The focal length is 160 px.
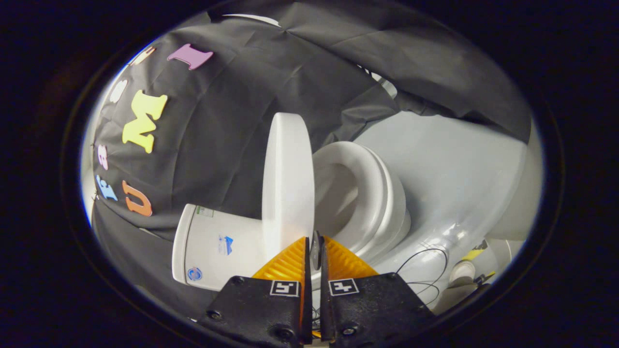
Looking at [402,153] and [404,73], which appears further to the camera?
[402,153]

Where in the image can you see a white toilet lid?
[287,179]

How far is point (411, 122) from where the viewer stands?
2.109 ft

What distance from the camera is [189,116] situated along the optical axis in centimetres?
56.8

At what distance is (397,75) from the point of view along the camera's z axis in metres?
0.429

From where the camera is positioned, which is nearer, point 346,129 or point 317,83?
point 317,83

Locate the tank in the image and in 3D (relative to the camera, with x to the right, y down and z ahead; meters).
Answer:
[217, 246], at (-0.300, 0.252, 0.365)

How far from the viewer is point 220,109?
652mm

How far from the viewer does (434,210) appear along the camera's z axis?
418mm

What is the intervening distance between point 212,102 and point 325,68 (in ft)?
2.110

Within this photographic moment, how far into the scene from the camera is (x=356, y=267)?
0.267 ft

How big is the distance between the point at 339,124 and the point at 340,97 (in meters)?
0.216

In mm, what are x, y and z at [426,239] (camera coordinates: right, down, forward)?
(390, 251, 390)

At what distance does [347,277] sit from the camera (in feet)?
0.235

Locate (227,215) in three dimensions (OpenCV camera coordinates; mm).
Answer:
(-330, 172, 512)

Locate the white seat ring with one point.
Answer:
(367, 193)

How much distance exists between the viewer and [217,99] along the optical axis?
60.7 cm

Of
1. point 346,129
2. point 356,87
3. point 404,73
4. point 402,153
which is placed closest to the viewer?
point 404,73

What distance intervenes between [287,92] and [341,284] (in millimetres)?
931

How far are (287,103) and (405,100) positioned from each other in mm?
683
